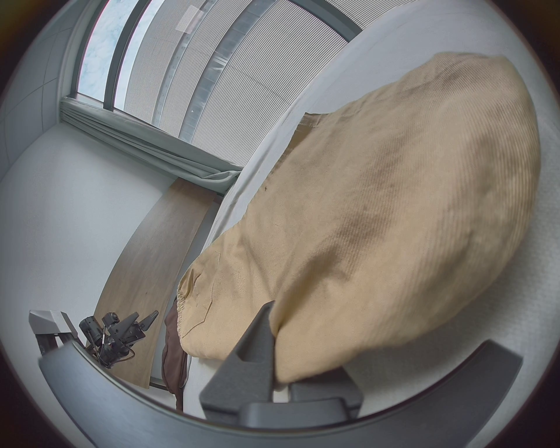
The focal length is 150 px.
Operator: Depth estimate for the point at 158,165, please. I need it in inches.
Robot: 38.5
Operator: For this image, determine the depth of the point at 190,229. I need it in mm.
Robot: 1010
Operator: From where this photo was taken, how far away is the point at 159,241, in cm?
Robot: 83.0
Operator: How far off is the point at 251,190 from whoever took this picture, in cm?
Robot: 39.9
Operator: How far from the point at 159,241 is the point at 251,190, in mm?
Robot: 852
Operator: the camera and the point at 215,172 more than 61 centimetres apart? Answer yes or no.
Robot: Yes
